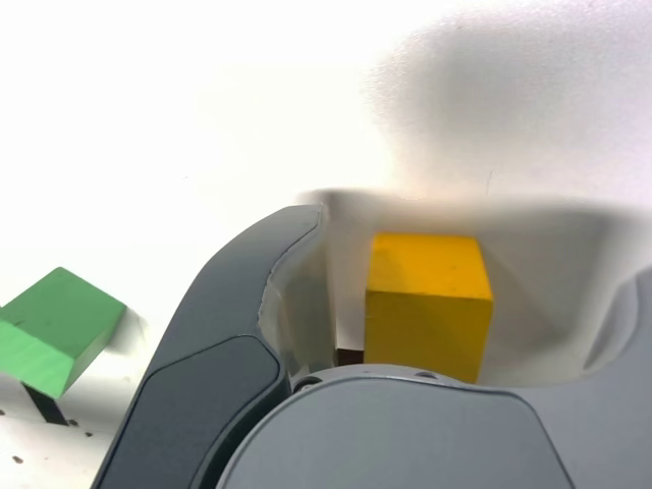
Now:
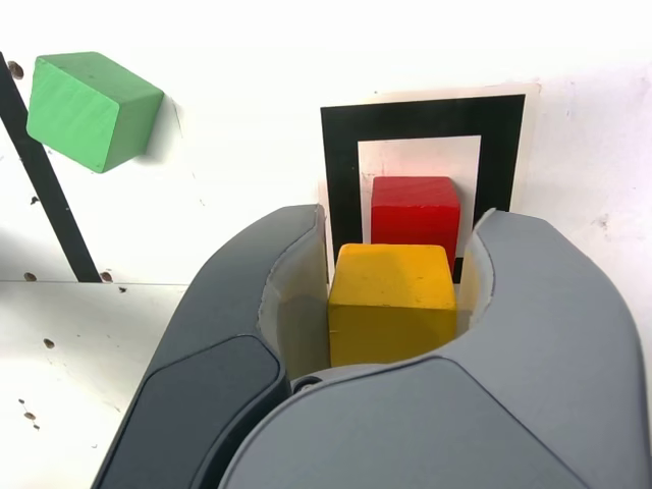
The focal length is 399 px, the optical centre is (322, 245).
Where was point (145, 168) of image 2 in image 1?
[111, 356]
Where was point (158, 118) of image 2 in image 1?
[121, 324]
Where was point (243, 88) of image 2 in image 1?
hidden
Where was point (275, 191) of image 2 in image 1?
hidden
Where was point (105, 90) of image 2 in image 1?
[61, 339]
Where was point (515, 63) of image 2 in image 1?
hidden
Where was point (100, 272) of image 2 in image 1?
[68, 419]
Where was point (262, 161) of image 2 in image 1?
hidden
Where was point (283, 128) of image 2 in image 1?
hidden
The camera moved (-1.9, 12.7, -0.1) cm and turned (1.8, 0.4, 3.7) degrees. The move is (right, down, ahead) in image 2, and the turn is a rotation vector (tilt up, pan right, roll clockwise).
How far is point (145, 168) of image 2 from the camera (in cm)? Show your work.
In image 1: (111, 356)
Lens distortion: small
Without the rotation = (111, 356) rotated by (-1.8, -0.4, -3.7) degrees = (113, 384)
Shift in y = 384 − 168 = 216 px
Pixels from centre = 384 − 245 = 139 px
Depth = (focal length × move down − pixels from centre × move ahead) ÷ shift = (399 × 12.7 − 139 × (-0.1)) ÷ 216 = (5067.3 − (-13.9)) ÷ 216 = 5081.2 ÷ 216 = 23.5 cm
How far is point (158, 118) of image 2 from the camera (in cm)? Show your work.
In image 1: (121, 324)
Lens distortion: small
Without the rotation = (121, 324) rotated by (-1.8, -0.4, -3.7) degrees = (122, 350)
Shift in y = 350 − 118 = 232 px
Pixels from centre = 350 − 245 = 105 px
Depth = (focal length × move down − pixels from centre × move ahead) ÷ shift = (399 × 12.7 − 105 × (-0.1)) ÷ 232 = (5067.3 − (-10.5)) ÷ 232 = 5077.8 ÷ 232 = 21.9 cm
